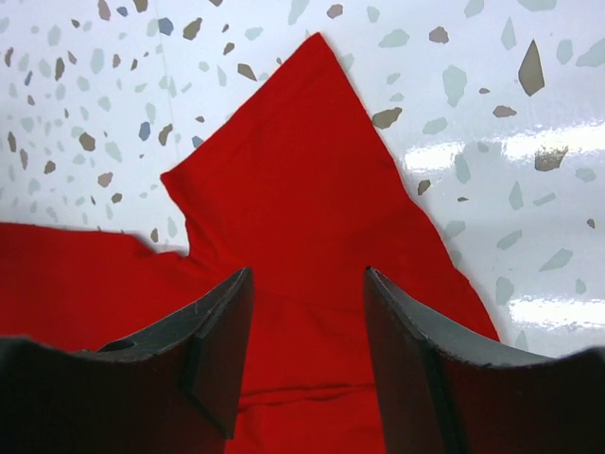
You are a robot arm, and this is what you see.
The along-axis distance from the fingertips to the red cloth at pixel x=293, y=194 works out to 10.2 centimeters.
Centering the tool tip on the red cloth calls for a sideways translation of 1.0 centimeters left.
